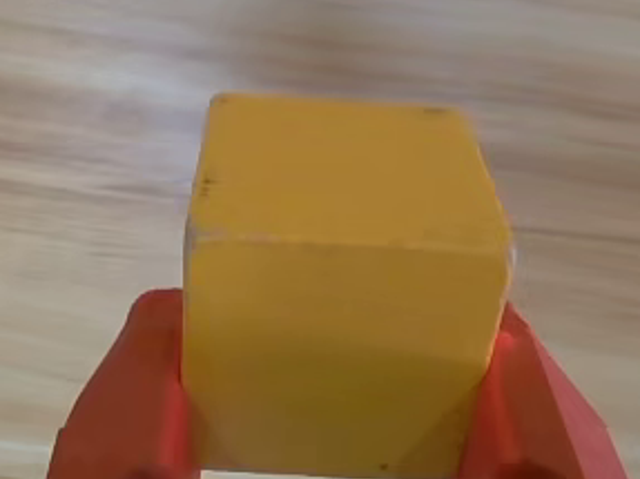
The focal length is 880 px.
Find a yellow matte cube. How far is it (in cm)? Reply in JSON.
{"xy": [348, 228], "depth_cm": 11.2}
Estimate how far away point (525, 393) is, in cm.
11.5
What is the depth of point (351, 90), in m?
0.245
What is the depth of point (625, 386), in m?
0.284
